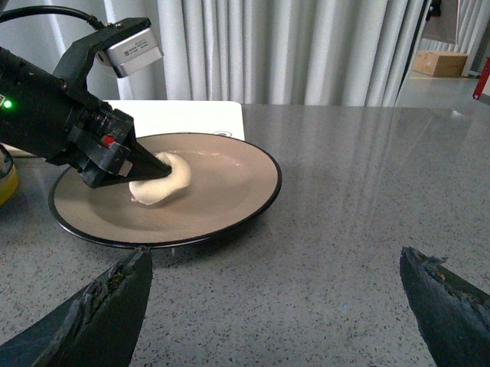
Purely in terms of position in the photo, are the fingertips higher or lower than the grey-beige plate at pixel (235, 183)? lower
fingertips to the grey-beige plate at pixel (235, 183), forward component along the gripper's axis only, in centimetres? 21.9 centimetres
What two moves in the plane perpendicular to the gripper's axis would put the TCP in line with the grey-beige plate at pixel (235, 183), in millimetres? left 20 millimetres / down 96 millimetres
